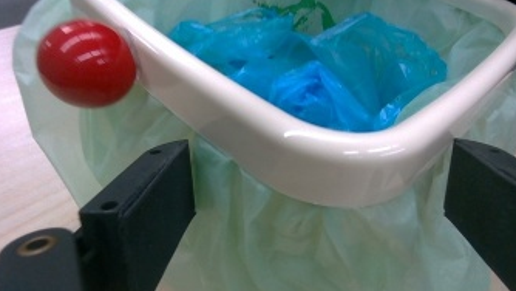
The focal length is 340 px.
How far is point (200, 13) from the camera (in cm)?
18.6
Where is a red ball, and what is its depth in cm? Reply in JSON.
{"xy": [85, 64], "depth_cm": 9.3}
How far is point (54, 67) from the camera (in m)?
0.091
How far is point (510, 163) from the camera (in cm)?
7.9
